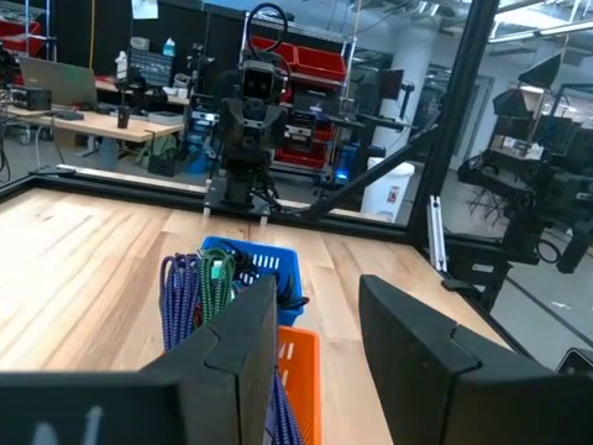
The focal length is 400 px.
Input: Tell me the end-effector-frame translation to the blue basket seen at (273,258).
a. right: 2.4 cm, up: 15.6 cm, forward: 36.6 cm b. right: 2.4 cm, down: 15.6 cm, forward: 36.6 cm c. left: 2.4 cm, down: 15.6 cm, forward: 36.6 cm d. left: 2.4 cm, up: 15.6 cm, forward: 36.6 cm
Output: c
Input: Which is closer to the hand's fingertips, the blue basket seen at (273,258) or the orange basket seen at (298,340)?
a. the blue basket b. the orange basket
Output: b
